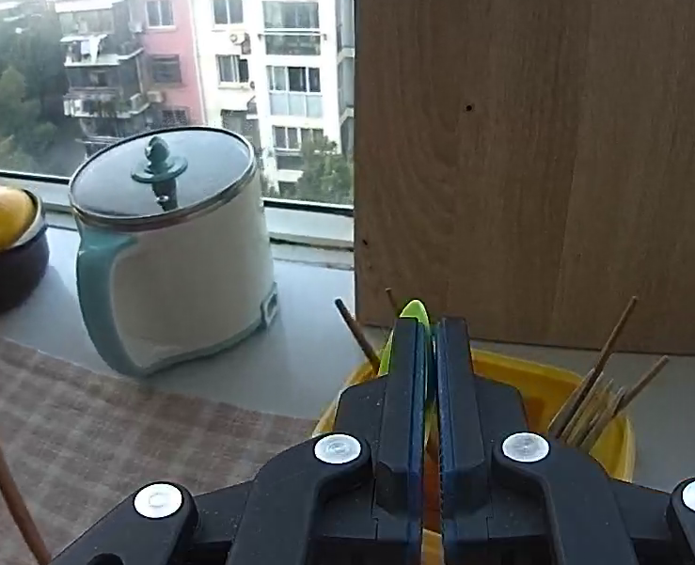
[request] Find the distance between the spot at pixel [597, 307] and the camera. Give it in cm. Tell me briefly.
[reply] The distance from the camera to the spot at pixel [597, 307] is 46.2 centimeters.
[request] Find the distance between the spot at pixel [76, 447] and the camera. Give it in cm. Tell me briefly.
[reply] The distance from the camera to the spot at pixel [76, 447] is 42.7 centimeters.
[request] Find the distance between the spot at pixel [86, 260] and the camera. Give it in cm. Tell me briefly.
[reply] The distance from the camera to the spot at pixel [86, 260] is 40.2 centimeters.
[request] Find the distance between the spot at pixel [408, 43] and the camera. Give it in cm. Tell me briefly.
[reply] The distance from the camera to the spot at pixel [408, 43] is 39.9 centimeters.
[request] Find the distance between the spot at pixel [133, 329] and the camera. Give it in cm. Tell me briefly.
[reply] The distance from the camera to the spot at pixel [133, 329] is 44.0 centimeters.
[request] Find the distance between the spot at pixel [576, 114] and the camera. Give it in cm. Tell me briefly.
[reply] The distance from the camera to the spot at pixel [576, 114] is 38.8 centimeters.
